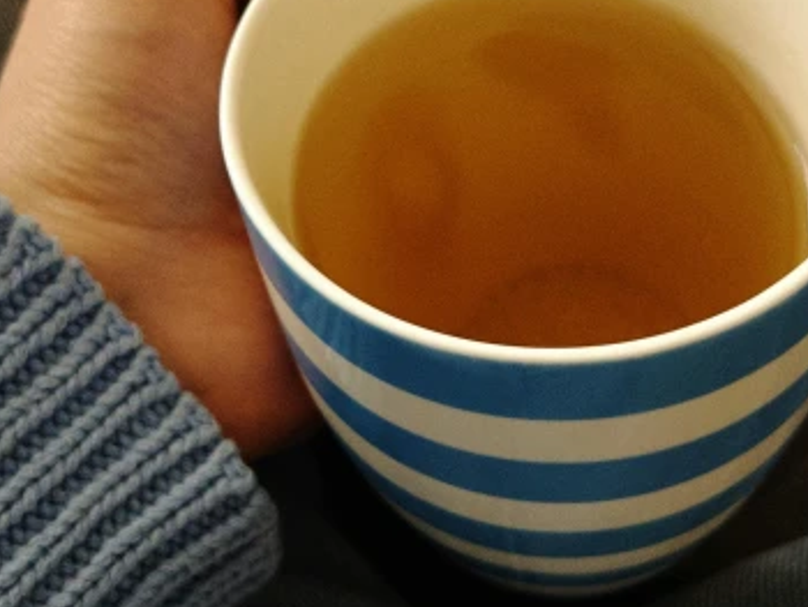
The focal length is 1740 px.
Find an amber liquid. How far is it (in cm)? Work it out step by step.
Location: (548, 171)
Edges: (298, 158), (806, 185)
Size in pixels = √((806 − 298)² + (185 − 158)²) = 509 px
True size ≈ 8.1 cm
Distance from the camera = focal length × true size / size in pixels = 1740 × 8.1 / 509 = 27.7 cm
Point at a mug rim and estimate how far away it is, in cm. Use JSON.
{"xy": [594, 349], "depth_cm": 19.8}
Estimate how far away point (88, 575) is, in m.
0.24
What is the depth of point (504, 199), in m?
0.28
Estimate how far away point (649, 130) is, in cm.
28.4
